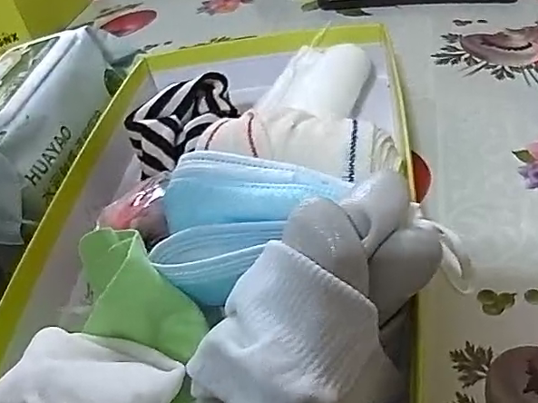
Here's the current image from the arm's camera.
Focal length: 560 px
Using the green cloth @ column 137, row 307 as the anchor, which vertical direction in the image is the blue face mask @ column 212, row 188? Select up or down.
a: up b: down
a: up
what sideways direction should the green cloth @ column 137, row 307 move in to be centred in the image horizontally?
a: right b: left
a: right
